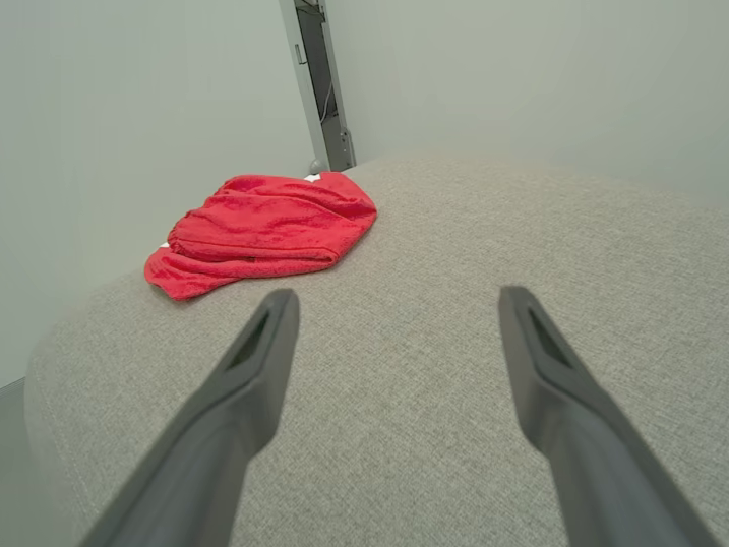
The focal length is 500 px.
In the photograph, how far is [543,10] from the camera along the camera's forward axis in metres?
0.752

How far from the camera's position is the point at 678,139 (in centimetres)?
68.5

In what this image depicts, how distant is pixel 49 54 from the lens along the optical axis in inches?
28.95

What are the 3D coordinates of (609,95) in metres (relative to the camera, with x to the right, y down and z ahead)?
(0.366, -0.267, 0.732)

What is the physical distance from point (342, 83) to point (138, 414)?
1.052 m

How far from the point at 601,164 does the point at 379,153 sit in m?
0.564

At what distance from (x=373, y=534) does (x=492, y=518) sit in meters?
0.052

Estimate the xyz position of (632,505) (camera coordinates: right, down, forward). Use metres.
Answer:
(0.033, 0.029, 0.062)

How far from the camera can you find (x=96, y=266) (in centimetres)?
88.1

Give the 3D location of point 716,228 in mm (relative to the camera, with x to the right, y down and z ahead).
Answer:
(258, -33, 357)

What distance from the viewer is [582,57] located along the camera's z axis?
2.423 ft

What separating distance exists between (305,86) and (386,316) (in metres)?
0.771

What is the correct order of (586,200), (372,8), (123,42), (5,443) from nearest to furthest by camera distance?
(586,200), (123,42), (5,443), (372,8)

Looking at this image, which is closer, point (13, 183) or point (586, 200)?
point (586, 200)

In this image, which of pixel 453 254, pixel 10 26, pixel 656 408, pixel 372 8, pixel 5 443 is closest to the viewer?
pixel 656 408

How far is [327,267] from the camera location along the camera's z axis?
40.3 cm

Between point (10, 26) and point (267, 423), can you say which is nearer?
point (267, 423)

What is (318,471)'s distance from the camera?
0.254m

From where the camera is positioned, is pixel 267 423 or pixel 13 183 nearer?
pixel 267 423

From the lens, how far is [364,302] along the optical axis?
354mm

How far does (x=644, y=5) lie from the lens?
2.108 ft

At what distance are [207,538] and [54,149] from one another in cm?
88.1

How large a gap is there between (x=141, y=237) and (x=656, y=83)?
0.860 m
